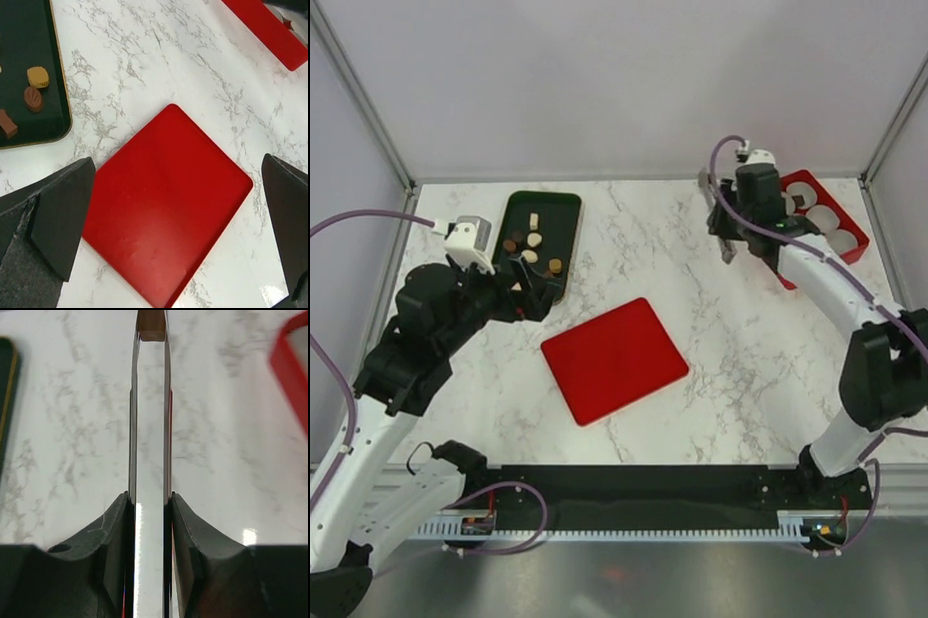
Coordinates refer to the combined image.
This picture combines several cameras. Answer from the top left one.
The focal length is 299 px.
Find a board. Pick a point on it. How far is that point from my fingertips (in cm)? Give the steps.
Where the fingertips would meet: at (176, 163), depth ~ 14.9 cm
Board: at (160, 209), depth ~ 43.7 cm
Ahead = object depth - fingertip depth = 43.7 - 14.9 = 28.8 cm
Right of the fingertips ~ -2.7 cm
Down from the fingertips ~ 10.4 cm
Total distance = sqrt(ahead**2 + right**2 + down**2) = sqrt(28.8**2 + (-2.7)**2 + 10.4**2) = 30.7 cm
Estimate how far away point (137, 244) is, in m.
0.408
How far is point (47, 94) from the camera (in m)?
0.439
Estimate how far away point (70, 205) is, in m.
0.117
